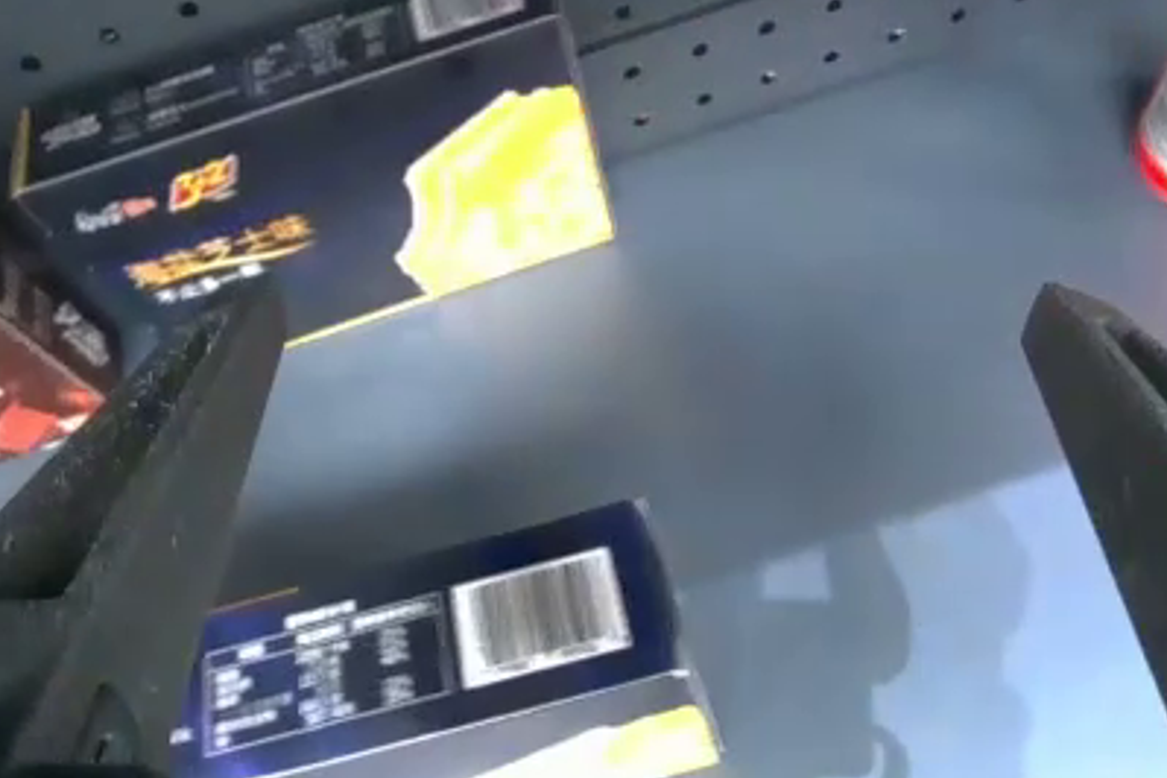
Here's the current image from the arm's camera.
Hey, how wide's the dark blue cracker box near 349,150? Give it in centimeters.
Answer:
10.2 cm.
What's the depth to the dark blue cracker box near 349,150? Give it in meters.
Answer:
0.281 m.
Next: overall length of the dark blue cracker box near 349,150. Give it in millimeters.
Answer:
162 mm.
